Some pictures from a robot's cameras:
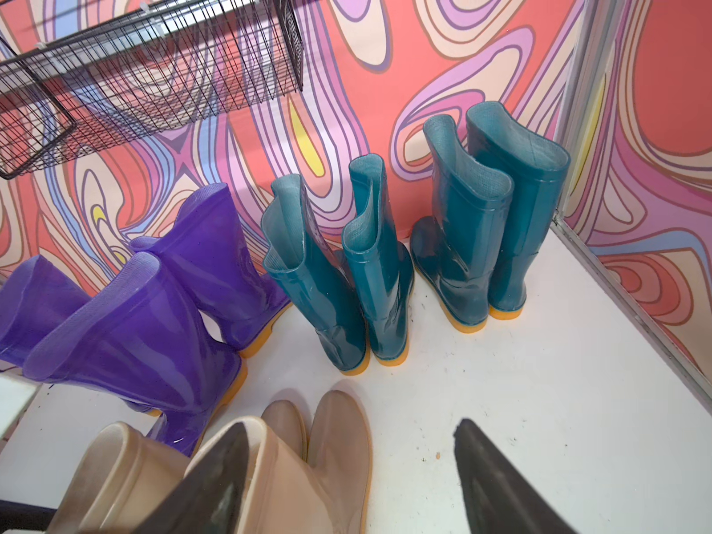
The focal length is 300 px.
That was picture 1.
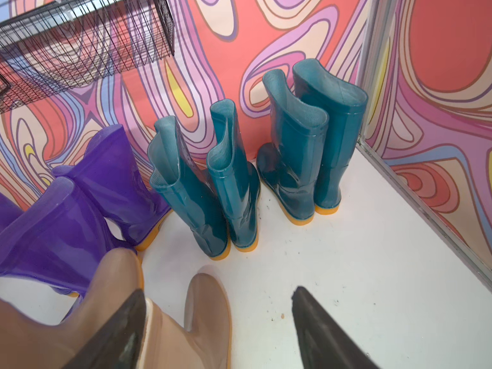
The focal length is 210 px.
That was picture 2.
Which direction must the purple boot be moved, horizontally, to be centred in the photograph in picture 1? right
